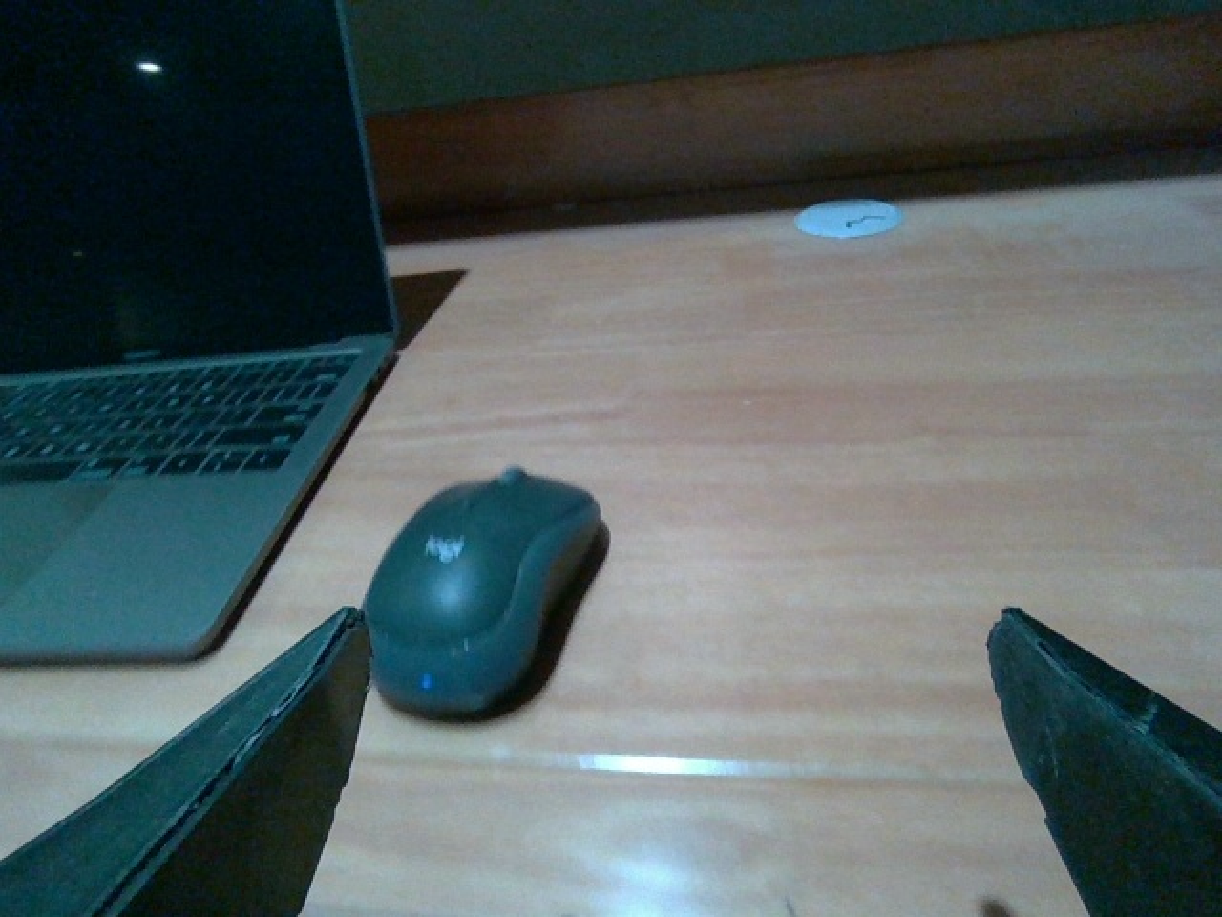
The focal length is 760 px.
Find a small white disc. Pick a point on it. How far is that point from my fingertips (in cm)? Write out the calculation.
Where the fingertips would meet: at (671, 638), depth ≈ 10.0 cm
Small white disc: at (850, 220), depth ≈ 50.8 cm
Forward = object depth − fingertip depth = 50.8 − 10.0 = 40.8 cm
Right of the fingertips ≈ 15.2 cm
Down from the fingertips ≈ -18.8 cm
Distance = √(forward² + right² + down²) = √(40.8² + 15.2² + (-18.8)²) = 47.4 cm
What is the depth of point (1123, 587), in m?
0.233
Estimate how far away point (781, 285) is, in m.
0.444
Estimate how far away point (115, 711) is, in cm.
24.4
